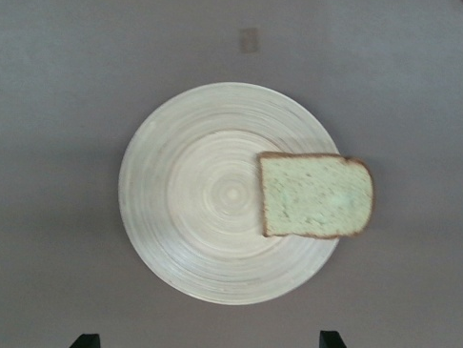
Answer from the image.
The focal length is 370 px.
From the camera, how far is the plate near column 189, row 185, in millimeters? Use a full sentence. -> The depth of the plate near column 189, row 185 is 512 mm.
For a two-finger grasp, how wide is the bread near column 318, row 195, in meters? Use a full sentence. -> Measured across, the bread near column 318, row 195 comes to 0.139 m.
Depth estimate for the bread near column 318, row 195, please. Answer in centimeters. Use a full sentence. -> Along the camera's viewing axis, the bread near column 318, row 195 is 46.8 cm out.
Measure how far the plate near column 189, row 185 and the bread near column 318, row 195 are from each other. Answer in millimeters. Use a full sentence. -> Going straight from the plate near column 189, row 185 to the bread near column 318, row 195 covers 176 mm.
